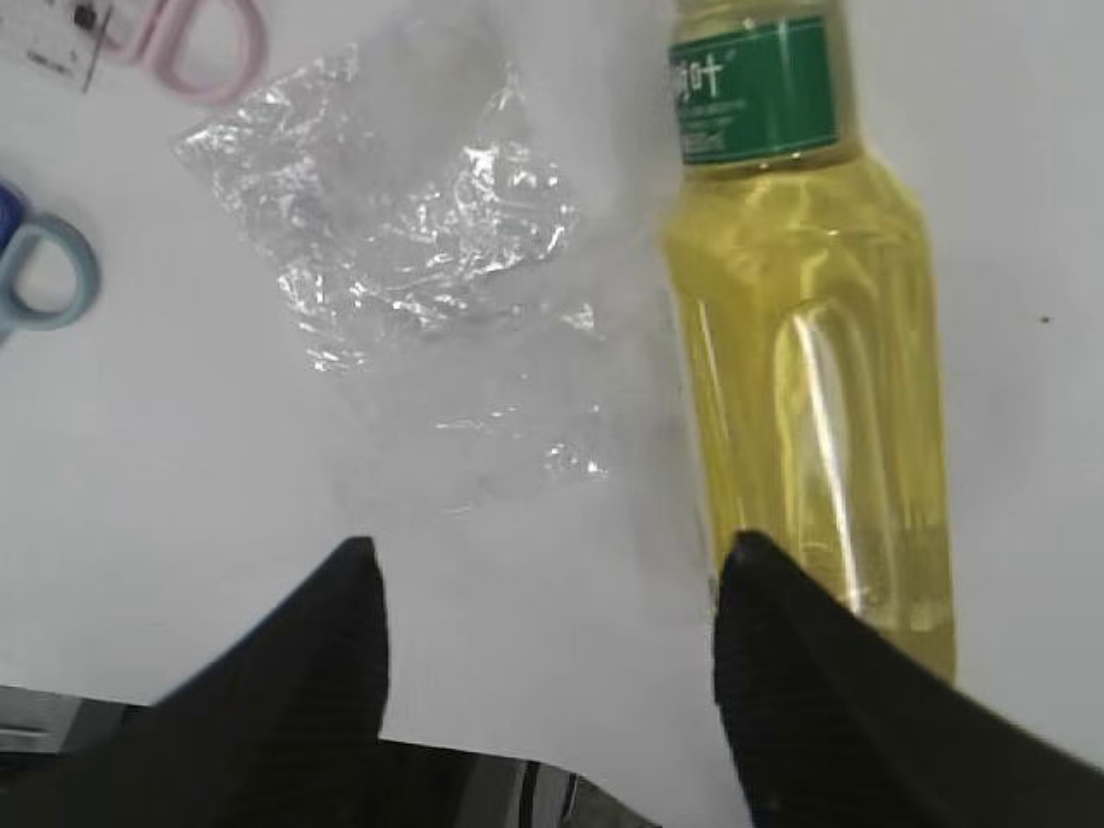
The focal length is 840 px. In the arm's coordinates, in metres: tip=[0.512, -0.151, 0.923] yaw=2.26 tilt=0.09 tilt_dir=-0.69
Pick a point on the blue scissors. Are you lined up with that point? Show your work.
Blue scissors: pixel (21, 232)
Where the gripper would land: (579, 266)
Error right in the picture ≈ -0.161 m
Error up in the picture ≈ 0.007 m
Picture right, in the arm's axes = (cos(yaw), sin(yaw)) = (cos(2.26), sin(2.26)) = (-0.636, 0.772)
Picture up, in the arm's axes = (-sin(yaw), cos(yaw)) = (-0.772, -0.636)
Move = error right · picture right + error up · picture up = -0.161 · (-0.636, 0.772) + 0.007 · (-0.772, -0.636) = (0.097, -0.129) m
Goal = tip + move = (0.512, -0.151) + (0.097, -0.129) = (0.609, -0.280) m
Distance to move = √(0.097² + (-0.129)²) = 0.161 m
Lined up (within 0.02 m)? 0.161 ≥ 0.02, so no
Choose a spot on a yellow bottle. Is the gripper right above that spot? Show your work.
Yellow bottle: pixel (796, 242)
Where the gripper would land: (579, 266)
Error right in the picture ≈ 0.048 m
Error up in the picture ≈ 0.024 m
Picture right, in the arm's axes = (cos(yaw), sin(yaw)) = (cos(2.26), sin(2.26)) = (-0.636, 0.772)
Picture up, in the arm's axes = (-sin(yaw), cos(yaw)) = (-0.772, -0.636)
Move = error right · picture right + error up · picture up = 0.048 · (-0.636, 0.772) + 0.024 · (-0.772, -0.636) = (-0.049, 0.022) m
Goal = tip + move = (0.512, -0.151) + (-0.049, 0.022) = (0.463, -0.129) m
Distance to move = √((-0.049)² + 0.022²) = 0.054 m
Lined up (within 0.02 m)? 0.054 ≥ 0.02, so no
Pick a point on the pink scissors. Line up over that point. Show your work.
Pink scissors: pixel (156, 42)
Where the gripper would land: (579, 266)
Error right in the picture ≈ -0.116 m
Error up in the picture ≈ 0.058 m
Picture right, in the arm's axes = (cos(yaw), sin(yaw)) = (cos(2.26), sin(2.26)) = (-0.636, 0.772)
Picture up, in the arm's axes = (-sin(yaw), cos(yaw)) = (-0.772, -0.636)
Move = error right · picture right + error up · picture up = -0.116 · (-0.636, 0.772) + 0.058 · (-0.772, -0.636) = (0.029, -0.126) m
Goal = tip + move = (0.512, -0.151) + (0.029, -0.126) = (0.541, -0.277) m
Distance to move = √(0.029² + (-0.126)²) = 0.129 m
Lined up before moving (within 0.02 m)? 0.129 ≥ 0.02, so no
